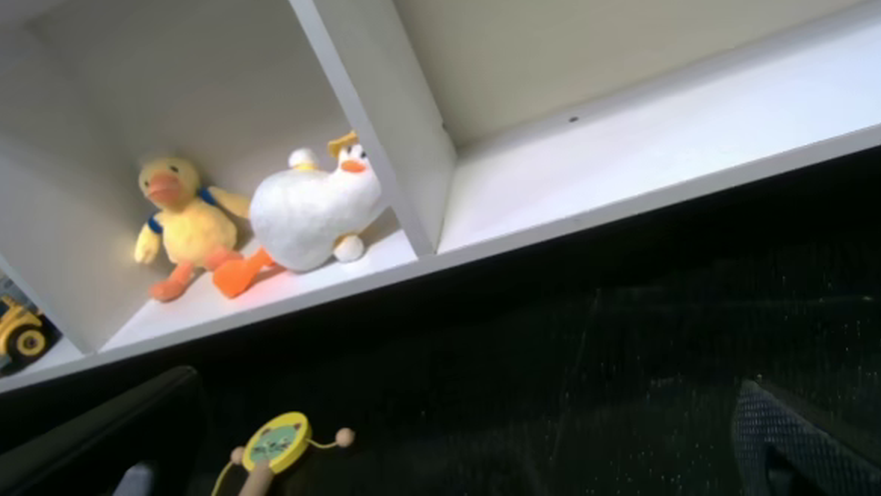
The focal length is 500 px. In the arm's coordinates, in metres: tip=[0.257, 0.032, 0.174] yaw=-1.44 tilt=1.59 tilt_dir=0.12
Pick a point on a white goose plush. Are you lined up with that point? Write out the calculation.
White goose plush: at (312, 206)
Going straight down, the gripper lands: below the picture
Error right in the picture ≈ -0.115 m
Error up in the picture ≈ 0.240 m
Picture right, in the arm's axes = (cos(yaw), sin(yaw)) = (cos(-1.44), sin(-1.44)) = (0.130, -0.991)
Picture up, in the arm's axes = (-sin(yaw), cos(yaw)) = (0.991, 0.130)
Move = error right · picture right + error up · picture up = -0.115 · (0.130, -0.991) + 0.240 · (0.991, 0.130) = (0.223, 0.145) m
Goal = tip + move = (0.257, 0.032) + (0.223, 0.145) = (0.480, 0.177) m
Distance to move = √(0.223² + 0.145²) = 0.266 m
Lined up (within 0.02 m)? 0.266 ≥ 0.02, so no
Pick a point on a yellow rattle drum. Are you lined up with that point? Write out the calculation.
Yellow rattle drum: at (274, 443)
Going straight down, the gripper lands: below the picture
Error right in the picture ≈ -0.195 m
Error up in the picture ≈ 0.163 m
Picture right, in the arm's axes = (cos(yaw), sin(yaw)) = (cos(-1.44), sin(-1.44)) = (0.130, -0.991)
Picture up, in the arm's axes = (-sin(yaw), cos(yaw)) = (0.991, 0.130)
Move = error right · picture right + error up · picture up = -0.195 · (0.130, -0.991) + 0.163 · (0.991, 0.130) = (0.136, 0.214) m
Goal = tip + move = (0.257, 0.032) + (0.136, 0.214) = (0.393, 0.246) m
Distance to move = √(0.136² + 0.214²) = 0.254 m
Lined up (within 0.02 m)? 0.254 ≥ 0.02, so no
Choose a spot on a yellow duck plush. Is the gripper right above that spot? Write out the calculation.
Yellow duck plush: at (180, 217)
Going straight down, the gripper lands: below the picture
Error right in the picture ≈ -0.273 m
Error up in the picture ≈ 0.327 m
Picture right, in the arm's axes = (cos(yaw), sin(yaw)) = (cos(-1.44), sin(-1.44)) = (0.130, -0.991)
Picture up, in the arm's axes = (-sin(yaw), cos(yaw)) = (0.991, 0.130)
Move = error right · picture right + error up · picture up = -0.273 · (0.130, -0.991) + 0.327 · (0.991, 0.130) = (0.289, 0.313) m
Goal = tip + move = (0.257, 0.032) + (0.289, 0.313) = (0.546, 0.345) m
Distance to move = √(0.289² + 0.313²) = 0.426 m
Lined up (within 0.02 m)? 0.426 ≥ 0.02, so no
